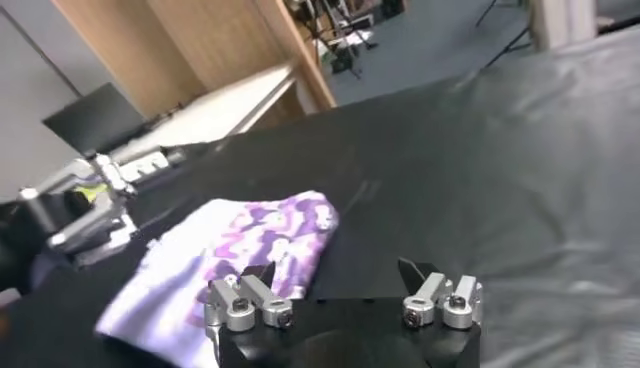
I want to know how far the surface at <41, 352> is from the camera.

The camera is 451 mm from the surface at <41, 352>.

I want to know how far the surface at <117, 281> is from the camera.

The camera is 506 mm from the surface at <117, 281>.

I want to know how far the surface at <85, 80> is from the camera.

The camera is 3101 mm from the surface at <85, 80>.

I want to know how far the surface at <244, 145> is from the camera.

The camera is 714 mm from the surface at <244, 145>.

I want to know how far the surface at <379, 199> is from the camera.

The camera is 362 mm from the surface at <379, 199>.

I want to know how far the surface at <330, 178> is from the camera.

The camera is 443 mm from the surface at <330, 178>.

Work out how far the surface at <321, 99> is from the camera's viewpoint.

It's 1265 mm away.

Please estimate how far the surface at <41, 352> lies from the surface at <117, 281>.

That's roughly 121 mm.

